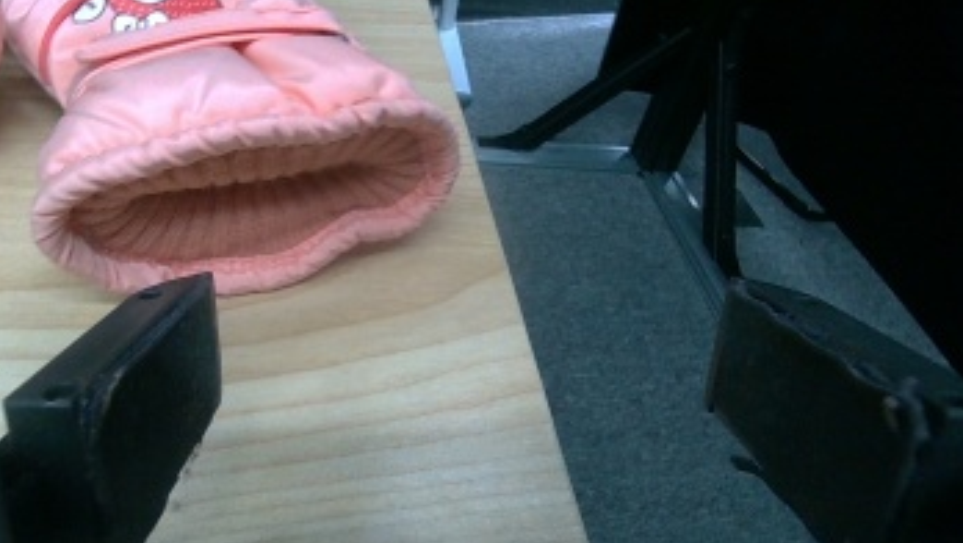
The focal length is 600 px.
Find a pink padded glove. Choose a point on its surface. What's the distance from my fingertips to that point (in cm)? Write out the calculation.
Where the fingertips would meet: pixel (450, 314), depth ≈ 11.2 cm
Pink padded glove: pixel (247, 150), depth ≈ 13.6 cm
Ahead = object depth − fingertip depth = 13.6 − 11.2 = 2.4 cm
Right of the fingertips ≈ -4.4 cm
Down from the fingertips ≈ -3.6 cm
Straight-line distance = √(ahead² + right² + down²) = √(2.4² + (-4.4)² + (-3.6)²) = 6.2 cm
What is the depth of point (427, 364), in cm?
15.0
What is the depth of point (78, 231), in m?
0.13
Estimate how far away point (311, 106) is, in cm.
13.5
